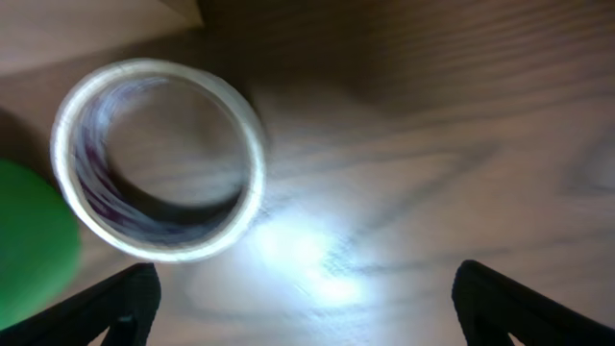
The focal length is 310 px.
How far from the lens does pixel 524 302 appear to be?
2.59 inches

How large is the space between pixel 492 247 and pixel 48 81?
0.816 feet

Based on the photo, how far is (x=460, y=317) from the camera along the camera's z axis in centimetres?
9.1

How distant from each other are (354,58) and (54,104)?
0.485 ft

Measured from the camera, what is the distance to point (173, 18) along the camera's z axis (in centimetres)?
14.3

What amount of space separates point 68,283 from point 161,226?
6.9 cm

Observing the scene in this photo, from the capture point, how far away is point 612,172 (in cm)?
16.9

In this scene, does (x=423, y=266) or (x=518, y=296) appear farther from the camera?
(x=423, y=266)

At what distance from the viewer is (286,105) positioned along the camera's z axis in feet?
0.507

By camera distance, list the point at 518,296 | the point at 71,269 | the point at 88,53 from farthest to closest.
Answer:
the point at 71,269, the point at 88,53, the point at 518,296

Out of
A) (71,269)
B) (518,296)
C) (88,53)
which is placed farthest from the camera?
(71,269)

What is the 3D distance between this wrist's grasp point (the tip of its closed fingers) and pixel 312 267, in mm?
85

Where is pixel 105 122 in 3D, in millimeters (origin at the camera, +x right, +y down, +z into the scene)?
(-97, -24, 151)

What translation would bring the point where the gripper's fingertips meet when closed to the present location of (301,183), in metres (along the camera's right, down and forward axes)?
(-0.002, -0.029, 0.070)

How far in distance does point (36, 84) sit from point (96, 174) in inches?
2.01

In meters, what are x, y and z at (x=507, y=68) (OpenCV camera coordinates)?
(0.101, -0.051, 0.153)

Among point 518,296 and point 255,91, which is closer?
point 518,296

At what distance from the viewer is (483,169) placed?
0.546 ft

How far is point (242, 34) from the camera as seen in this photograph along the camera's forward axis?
146 millimetres

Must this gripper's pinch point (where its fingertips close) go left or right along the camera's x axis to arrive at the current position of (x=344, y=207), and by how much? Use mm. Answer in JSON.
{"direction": "right", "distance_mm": 22}

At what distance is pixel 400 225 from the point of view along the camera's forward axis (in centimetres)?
17.3

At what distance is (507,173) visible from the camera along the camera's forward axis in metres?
0.167

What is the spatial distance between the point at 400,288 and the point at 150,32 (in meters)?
0.190

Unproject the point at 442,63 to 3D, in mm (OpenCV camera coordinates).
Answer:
(68, -53, 152)

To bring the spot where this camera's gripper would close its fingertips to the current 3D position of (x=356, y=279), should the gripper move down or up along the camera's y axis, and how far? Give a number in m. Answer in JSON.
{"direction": "down", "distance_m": 0.027}

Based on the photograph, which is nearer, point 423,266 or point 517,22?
point 517,22

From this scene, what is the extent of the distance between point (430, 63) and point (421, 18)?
0.84 inches
